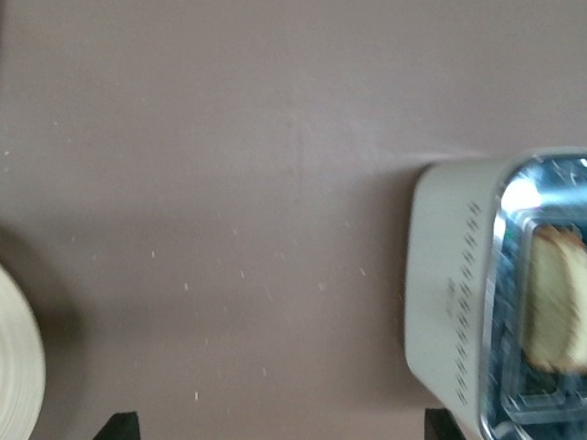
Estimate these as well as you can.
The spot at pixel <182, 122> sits 479 millimeters from the camera.
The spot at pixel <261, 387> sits 510 millimeters from the camera.
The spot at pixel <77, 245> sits 472 millimeters from the camera.
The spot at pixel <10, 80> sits 452 millimeters from the camera.
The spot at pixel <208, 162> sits 486 millimeters from the camera.
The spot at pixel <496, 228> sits 350 millimeters from the camera.
